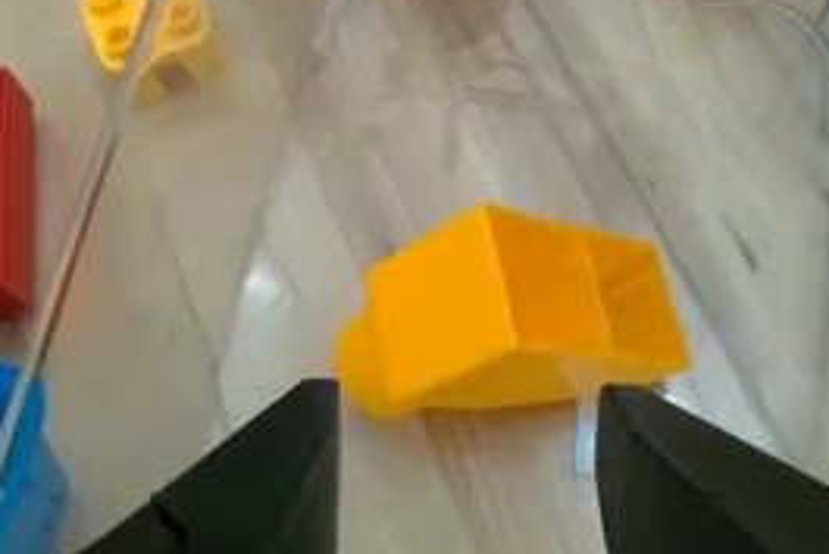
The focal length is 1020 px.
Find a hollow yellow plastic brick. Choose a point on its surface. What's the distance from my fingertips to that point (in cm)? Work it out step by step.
Where the fingertips would meet: pixel (475, 428), depth ~ 10.9 cm
Hollow yellow plastic brick: pixel (517, 317), depth ~ 20.0 cm
Ahead = object depth - fingertip depth = 20.0 - 10.9 = 9.1 cm
Right of the fingertips ~ 1.7 cm
Down from the fingertips ~ -0.6 cm
Straight-line distance = sqrt(ahead**2 + right**2 + down**2) = sqrt(9.1**2 + 1.7**2 + (-0.6)**2) = 9.3 cm
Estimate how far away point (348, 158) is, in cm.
28.1
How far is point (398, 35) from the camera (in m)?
0.295
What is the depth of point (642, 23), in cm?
29.1
